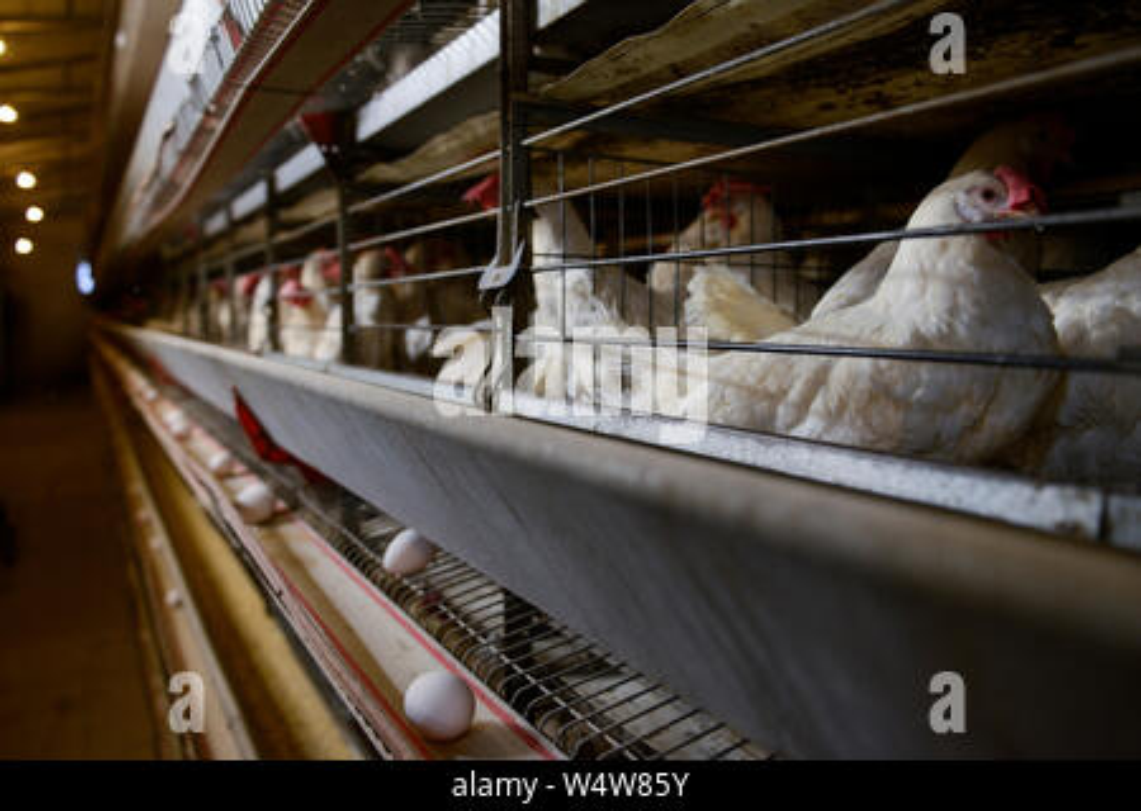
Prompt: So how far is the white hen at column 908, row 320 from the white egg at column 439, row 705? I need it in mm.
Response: 442 millimetres

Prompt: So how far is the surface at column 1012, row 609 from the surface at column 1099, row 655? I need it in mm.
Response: 28 millimetres

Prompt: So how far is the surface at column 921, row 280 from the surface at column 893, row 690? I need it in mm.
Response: 346 millimetres

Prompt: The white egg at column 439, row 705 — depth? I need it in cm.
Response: 65.4 centimetres

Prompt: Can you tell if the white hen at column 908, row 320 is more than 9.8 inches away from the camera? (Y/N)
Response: Y

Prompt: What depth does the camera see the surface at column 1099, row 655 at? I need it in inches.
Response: 11.1 inches

